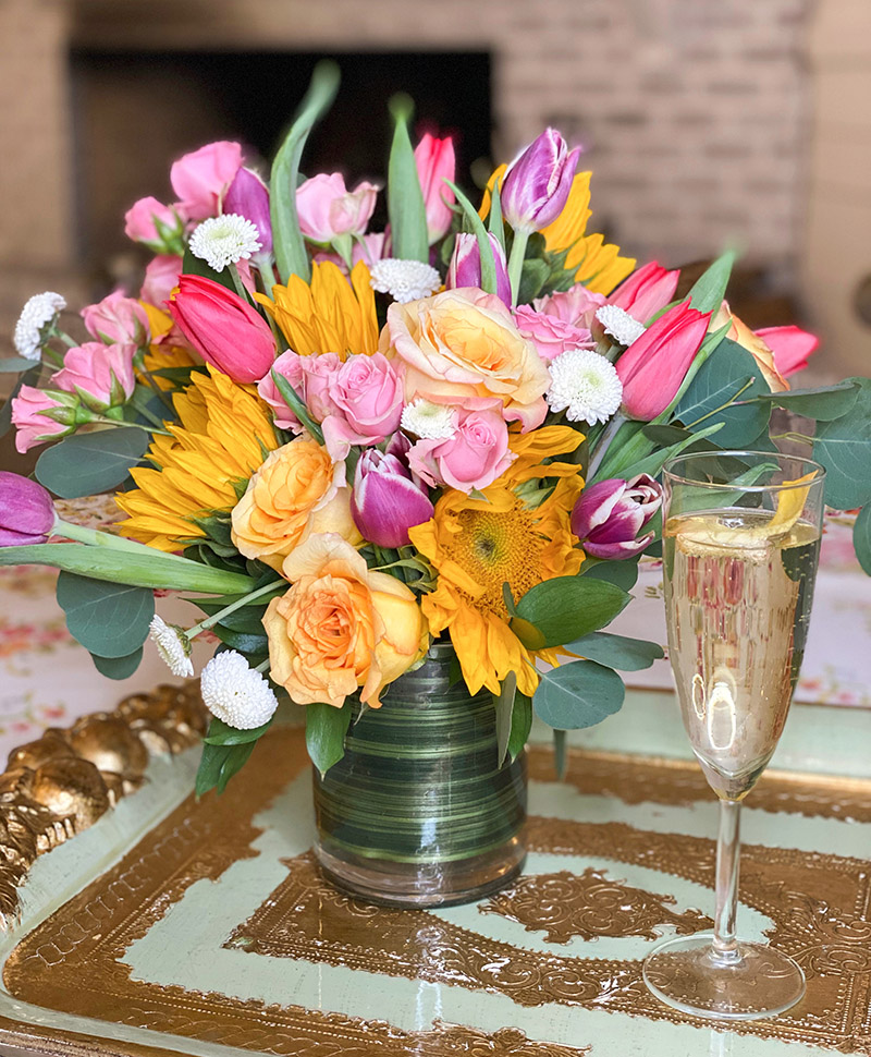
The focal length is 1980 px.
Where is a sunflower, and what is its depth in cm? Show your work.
Position in the image: (502, 557)
Endpoints: (469, 690), (546, 426)
Size in the image = sqrt((546 - 469)^2 + (690 - 426)^2) = 275 px
Actual size ≈ 11.2 cm
Distance from the camera = focal length * actual size / size in the image = 1980 * 11.2 / 275 = 80.6 cm
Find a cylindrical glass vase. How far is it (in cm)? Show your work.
Position in the image: (422, 797)
Endpoints: (403, 906), (449, 644)
Size in the image = sqrt((449 - 403)^2 + (906 - 644)^2) = 266 px
Actual size ≈ 11.8 cm
Distance from the camera = focal length * actual size / size in the image = 1980 * 11.8 / 266 = 87.8 cm
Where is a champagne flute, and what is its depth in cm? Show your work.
Position in the image: (735, 687)
Endpoints: (722, 1018), (744, 451)
Size in the image = sqrt((744 - 722)^2 + (1018 - 451)^2) = 567 px
Actual size ≈ 22.5 cm
Distance from the camera = focal length * actual size / size in the image = 1980 * 22.5 / 567 = 78.6 cm
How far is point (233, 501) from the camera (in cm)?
82.4
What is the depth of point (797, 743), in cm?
102.5
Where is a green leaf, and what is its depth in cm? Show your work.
Position in the image: (291, 173)
Endpoints: (282, 280), (319, 62)
Size in the image = sqrt((319 - 282)^2 + (280 - 62)^2) = 221 px
Actual size ≈ 9.7 cm
Distance from the camera = focal length * actual size / size in the image = 1980 * 9.7 / 221 = 86.9 cm
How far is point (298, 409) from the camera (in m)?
0.810
